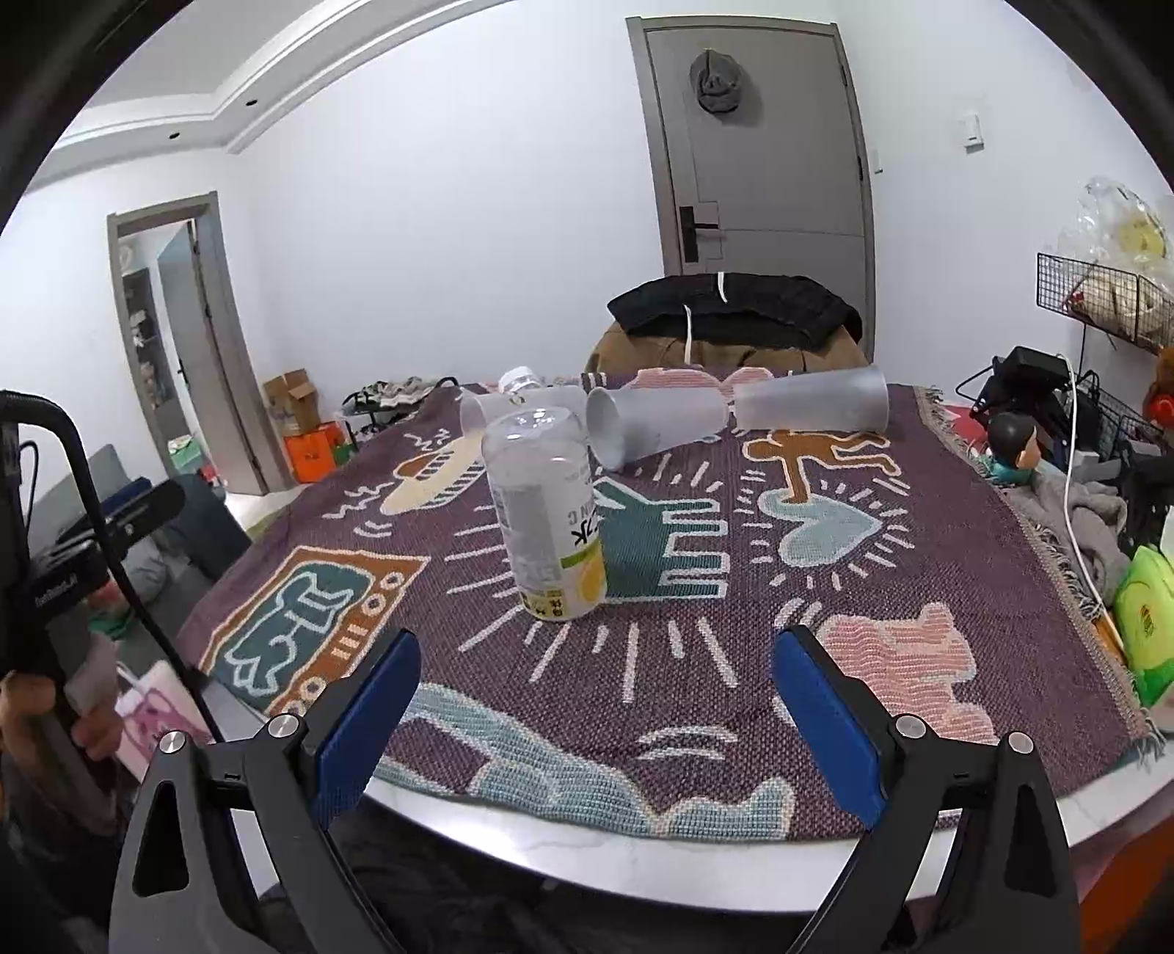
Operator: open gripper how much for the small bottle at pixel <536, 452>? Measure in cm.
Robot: 5.7 centimeters.
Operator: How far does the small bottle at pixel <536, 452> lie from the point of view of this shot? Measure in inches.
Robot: 9.6 inches.
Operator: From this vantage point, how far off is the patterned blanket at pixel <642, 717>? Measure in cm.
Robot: 22.2 centimeters.
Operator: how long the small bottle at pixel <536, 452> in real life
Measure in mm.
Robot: 133 millimeters.
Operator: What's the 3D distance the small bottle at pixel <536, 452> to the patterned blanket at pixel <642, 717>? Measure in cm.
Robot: 15.4 centimeters.
